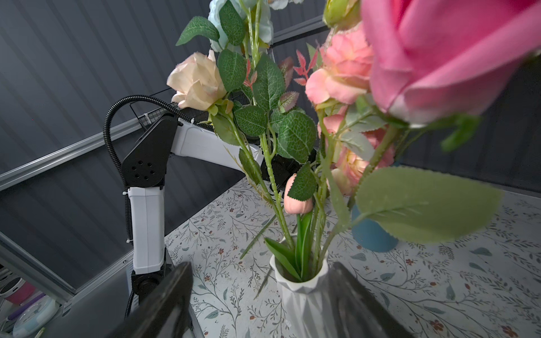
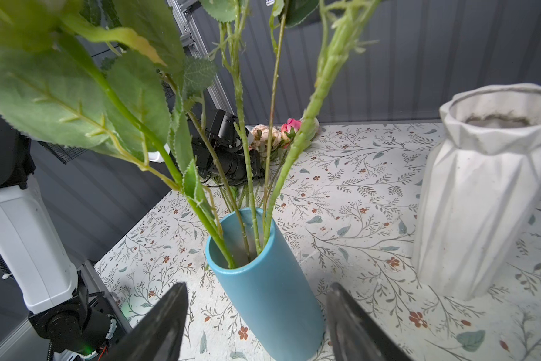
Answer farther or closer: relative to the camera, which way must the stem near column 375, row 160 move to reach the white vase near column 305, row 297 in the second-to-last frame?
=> farther
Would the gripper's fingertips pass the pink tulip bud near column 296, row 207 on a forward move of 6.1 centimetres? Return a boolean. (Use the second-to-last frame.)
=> false
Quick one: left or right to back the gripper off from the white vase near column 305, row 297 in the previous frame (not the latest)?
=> left
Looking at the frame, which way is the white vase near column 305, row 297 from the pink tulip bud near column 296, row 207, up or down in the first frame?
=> down
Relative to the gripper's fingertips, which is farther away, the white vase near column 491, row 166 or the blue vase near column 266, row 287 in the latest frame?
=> white vase
